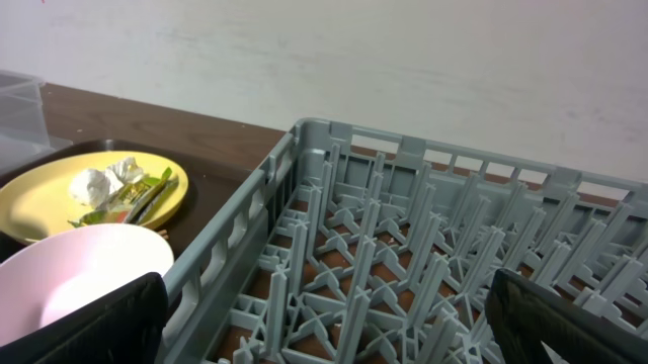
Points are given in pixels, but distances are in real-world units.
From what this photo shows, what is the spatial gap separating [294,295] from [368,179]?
0.214 m

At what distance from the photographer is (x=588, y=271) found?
35.7cm

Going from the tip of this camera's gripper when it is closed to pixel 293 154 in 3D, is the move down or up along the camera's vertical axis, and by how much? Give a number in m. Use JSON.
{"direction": "up", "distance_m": 0.067}

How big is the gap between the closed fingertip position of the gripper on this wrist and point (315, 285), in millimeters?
215

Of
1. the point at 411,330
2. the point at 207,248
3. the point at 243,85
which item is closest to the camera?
the point at 207,248

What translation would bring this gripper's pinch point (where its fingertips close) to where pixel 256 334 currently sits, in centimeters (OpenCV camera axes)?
(-4.9, 8.4, 15.7)

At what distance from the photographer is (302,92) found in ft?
1.920

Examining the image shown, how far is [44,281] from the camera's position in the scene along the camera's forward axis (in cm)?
25.7

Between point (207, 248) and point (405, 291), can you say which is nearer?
point (207, 248)

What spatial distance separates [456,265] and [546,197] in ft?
0.550

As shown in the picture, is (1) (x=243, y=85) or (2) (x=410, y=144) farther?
(1) (x=243, y=85)

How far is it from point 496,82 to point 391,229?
324 millimetres

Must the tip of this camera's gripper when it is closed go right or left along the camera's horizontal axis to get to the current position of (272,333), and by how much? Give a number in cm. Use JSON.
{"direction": "left", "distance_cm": 3.4}

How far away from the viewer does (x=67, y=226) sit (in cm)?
33.3

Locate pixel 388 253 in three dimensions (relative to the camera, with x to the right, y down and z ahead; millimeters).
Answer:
(70, 76, 344)

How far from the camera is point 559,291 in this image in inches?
13.58

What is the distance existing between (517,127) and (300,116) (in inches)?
14.76

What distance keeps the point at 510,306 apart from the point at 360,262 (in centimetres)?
16.7

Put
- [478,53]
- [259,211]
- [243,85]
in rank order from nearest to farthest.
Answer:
[259,211] → [478,53] → [243,85]

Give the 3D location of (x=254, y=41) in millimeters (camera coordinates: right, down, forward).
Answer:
(-114, -238, 561)

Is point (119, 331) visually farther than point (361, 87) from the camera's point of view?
No

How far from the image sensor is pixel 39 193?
366 mm

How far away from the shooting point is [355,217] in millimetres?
404

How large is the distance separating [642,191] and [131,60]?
819 mm

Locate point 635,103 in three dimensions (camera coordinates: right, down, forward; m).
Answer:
(0.487, -0.119, 0.505)

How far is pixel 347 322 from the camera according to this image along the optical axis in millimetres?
209

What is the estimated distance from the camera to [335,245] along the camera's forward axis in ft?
1.162
